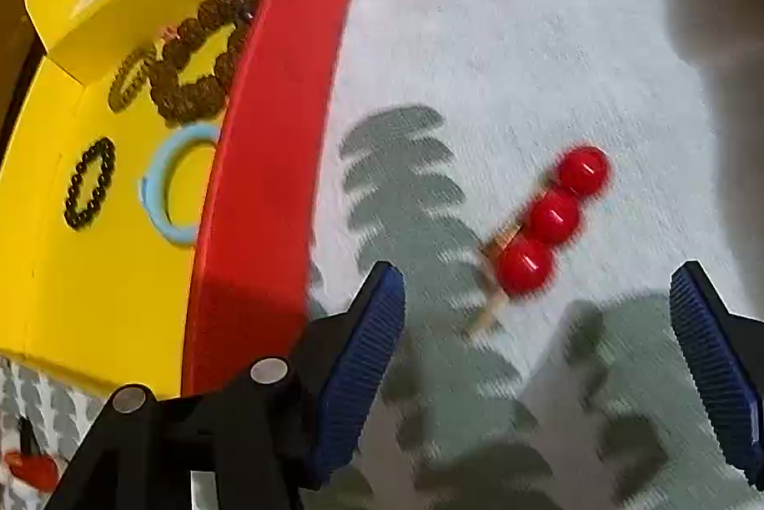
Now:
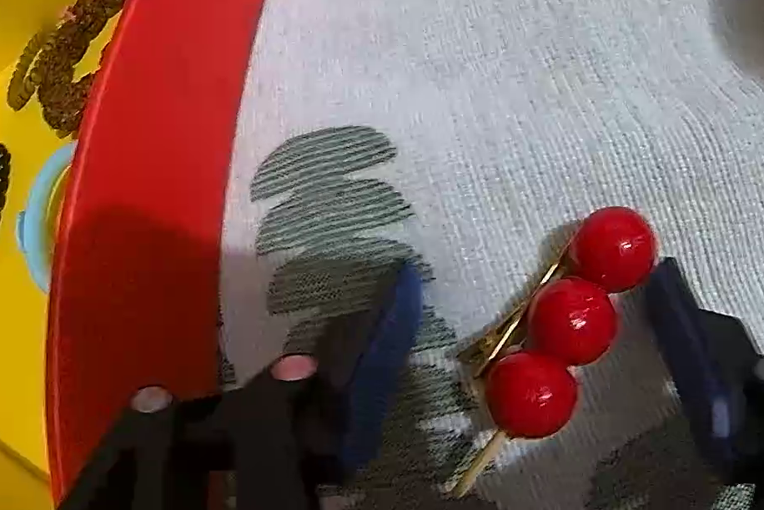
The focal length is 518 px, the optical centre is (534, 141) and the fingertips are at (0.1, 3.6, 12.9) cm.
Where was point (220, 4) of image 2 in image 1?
[316, 25]
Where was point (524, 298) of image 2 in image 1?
[523, 208]
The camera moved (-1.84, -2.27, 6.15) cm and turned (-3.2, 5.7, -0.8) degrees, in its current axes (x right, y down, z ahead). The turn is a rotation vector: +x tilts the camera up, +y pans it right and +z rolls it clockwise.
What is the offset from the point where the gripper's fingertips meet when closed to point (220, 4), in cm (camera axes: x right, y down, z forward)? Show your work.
Same point in image 1: (316, 25)
Lens distortion: too large to triangulate
Estimated depth ~ 13.9 cm
Right of the camera ~ -10.0 cm
Down from the camera ~ -4.4 cm
From the fingertips = (right, down, depth) - fingertips = (-10.0, -4.4, 13.9) - (0.1, 3.6, 12.9) = (-10.1, -8.0, 1.0) cm
Between the fingers? no
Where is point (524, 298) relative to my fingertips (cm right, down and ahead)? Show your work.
Same point in image 1: (523, 208)
Lens distortion: small
With the camera's turn undone = (523, 208) rotated by (3.2, -5.7, 0.8) degrees = (471, 179)
Disparity in y = 179 - 298 = -119 px
Pixels from centre = 179 - 141 = 38 px
Depth = (focal length * move down - pixels from centre * move ahead) / disparity = (518 * (-2.27) - 38 * 6.15) / (-119) = (-1175.86 - 233.7) / (-119) = -1409.56 / (-119) = 11.8 cm
Right of the camera = (x - centre x) * depth / focal length = (524 - 534) * 11.8 / 518 = -0.2 cm
Down from the camera = (y - centre y) * depth / focal length = (298 - 141) * 11.8 / 518 = 3.6 cm
From the fingertips = (right, down, depth) - fingertips = (-0.2, 3.6, 11.8) - (0.1, 3.6, 12.9) = (-0.3, 0.0, -1.1) cm
Between the fingers? yes
